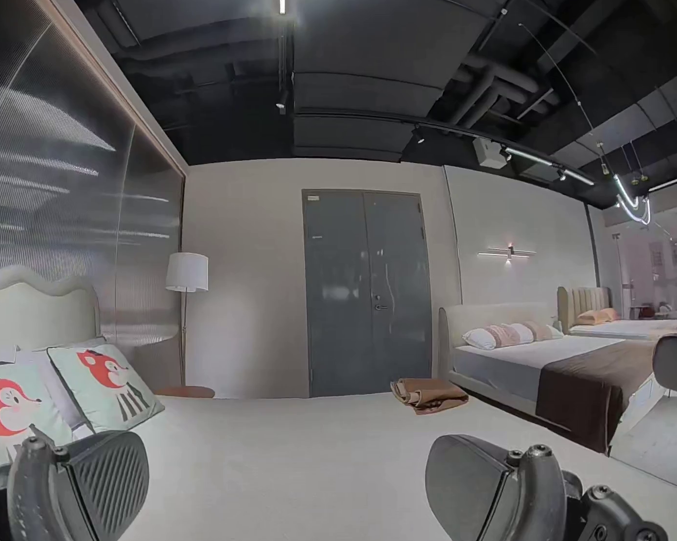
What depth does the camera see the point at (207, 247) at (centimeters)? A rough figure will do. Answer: 280
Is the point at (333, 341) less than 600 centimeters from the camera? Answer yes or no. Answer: yes
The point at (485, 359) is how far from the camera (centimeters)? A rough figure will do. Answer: 227
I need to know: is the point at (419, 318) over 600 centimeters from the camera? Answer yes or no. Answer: no
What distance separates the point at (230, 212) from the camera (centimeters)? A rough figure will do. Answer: 292
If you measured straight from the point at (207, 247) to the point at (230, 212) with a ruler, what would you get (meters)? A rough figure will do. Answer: 0.47
